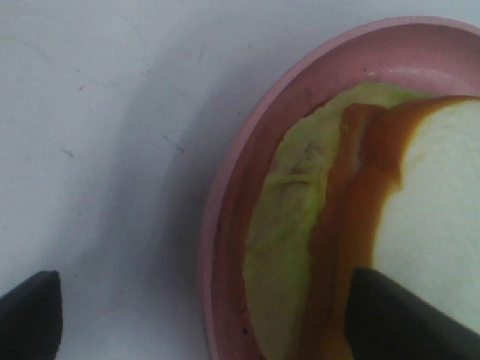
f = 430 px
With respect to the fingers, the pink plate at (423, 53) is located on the right.
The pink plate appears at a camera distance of 182 millimeters.
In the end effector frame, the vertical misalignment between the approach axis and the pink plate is 61 millimeters up.
